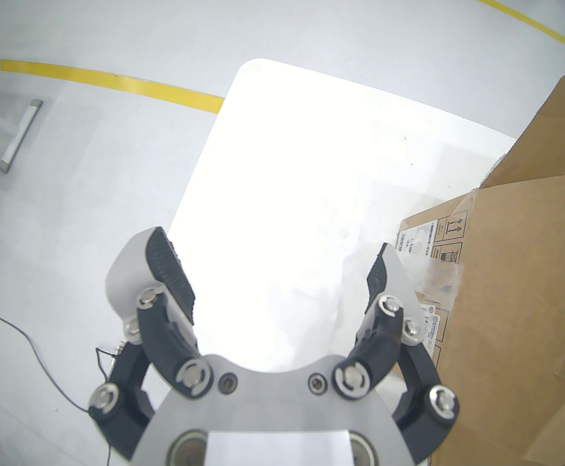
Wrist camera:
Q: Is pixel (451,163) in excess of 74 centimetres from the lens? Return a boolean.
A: false
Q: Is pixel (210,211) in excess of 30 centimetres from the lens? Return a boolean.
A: true
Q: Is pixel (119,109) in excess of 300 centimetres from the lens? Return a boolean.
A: false
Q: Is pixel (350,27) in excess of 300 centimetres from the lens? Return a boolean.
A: false
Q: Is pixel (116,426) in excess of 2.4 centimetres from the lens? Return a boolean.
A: true
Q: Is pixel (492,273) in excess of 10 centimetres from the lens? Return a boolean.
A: true
